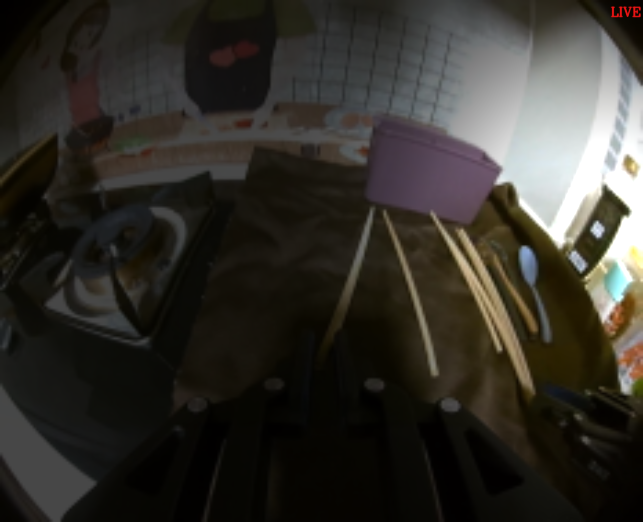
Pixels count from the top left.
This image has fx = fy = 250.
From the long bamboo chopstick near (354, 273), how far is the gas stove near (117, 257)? 9.1 inches
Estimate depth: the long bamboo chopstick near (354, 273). 8.9 inches
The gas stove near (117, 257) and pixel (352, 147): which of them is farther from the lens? Pixel (352, 147)
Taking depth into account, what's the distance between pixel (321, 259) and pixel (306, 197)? 4.0 inches
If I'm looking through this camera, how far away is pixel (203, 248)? 9.3 inches
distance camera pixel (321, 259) 9.3 inches
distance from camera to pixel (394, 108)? 13.4 inches
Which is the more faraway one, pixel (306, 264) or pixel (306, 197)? Pixel (306, 197)
